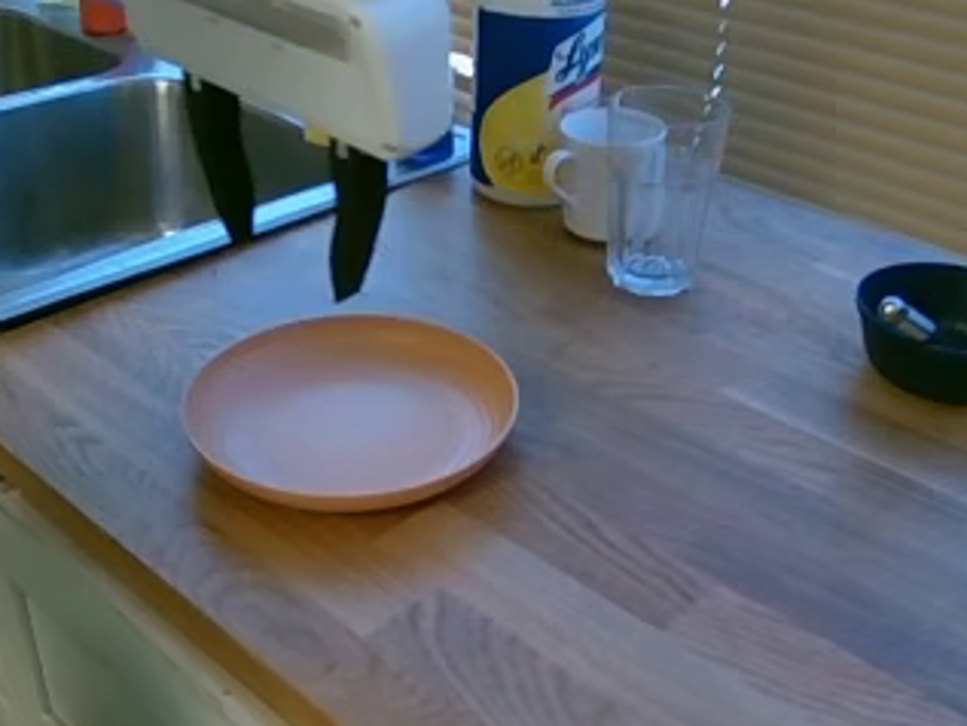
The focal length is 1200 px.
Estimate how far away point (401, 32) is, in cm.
49.0
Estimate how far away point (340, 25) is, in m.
0.510
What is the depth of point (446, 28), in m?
0.508
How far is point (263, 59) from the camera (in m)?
0.552
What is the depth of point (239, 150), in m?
0.631
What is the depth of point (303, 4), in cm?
52.0
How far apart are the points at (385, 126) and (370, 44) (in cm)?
3.7
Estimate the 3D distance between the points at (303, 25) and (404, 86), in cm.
6.3
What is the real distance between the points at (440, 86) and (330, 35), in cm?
5.2
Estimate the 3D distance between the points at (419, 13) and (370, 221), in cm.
12.0
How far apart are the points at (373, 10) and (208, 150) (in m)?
0.178
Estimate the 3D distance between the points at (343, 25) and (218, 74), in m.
0.100
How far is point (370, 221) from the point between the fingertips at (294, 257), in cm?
6.8
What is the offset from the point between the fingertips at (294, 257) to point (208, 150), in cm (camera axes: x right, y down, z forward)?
-4.4, -5.5, -0.8
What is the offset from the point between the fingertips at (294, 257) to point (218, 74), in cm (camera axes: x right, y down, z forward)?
-3.0, -8.3, -5.5
